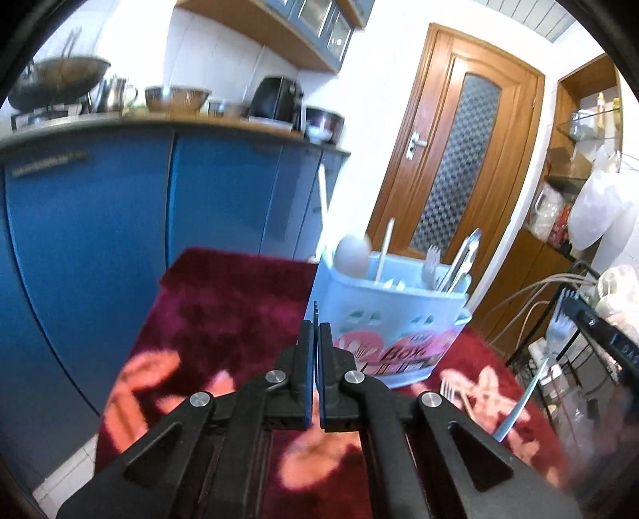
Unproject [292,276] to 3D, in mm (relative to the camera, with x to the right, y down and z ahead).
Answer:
(-48, 18, 436)

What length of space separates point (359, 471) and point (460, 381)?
22.0 centimetres

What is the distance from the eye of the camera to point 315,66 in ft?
3.935

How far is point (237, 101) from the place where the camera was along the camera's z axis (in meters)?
1.059

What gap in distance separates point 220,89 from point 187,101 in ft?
2.018

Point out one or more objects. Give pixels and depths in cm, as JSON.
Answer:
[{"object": "red patterned cloth", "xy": [224, 304], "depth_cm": 32.0}, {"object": "pale blue cutlery caddy", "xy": [383, 319], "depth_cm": 20.2}]

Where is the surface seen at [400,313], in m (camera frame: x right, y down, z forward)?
(0.070, 0.041, 0.201)

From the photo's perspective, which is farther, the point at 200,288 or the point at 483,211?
the point at 483,211

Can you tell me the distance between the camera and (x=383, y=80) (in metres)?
1.204

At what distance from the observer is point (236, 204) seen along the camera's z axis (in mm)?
728

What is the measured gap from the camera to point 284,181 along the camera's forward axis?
95.0 centimetres

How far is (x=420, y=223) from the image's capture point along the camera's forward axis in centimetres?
147.7

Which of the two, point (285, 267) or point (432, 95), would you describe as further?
point (432, 95)

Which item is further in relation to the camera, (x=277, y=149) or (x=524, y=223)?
(x=524, y=223)

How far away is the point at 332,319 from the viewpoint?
0.199 meters

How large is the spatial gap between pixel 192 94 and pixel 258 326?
24.79 inches

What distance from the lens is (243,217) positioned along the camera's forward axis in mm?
794

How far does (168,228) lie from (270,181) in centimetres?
44.5
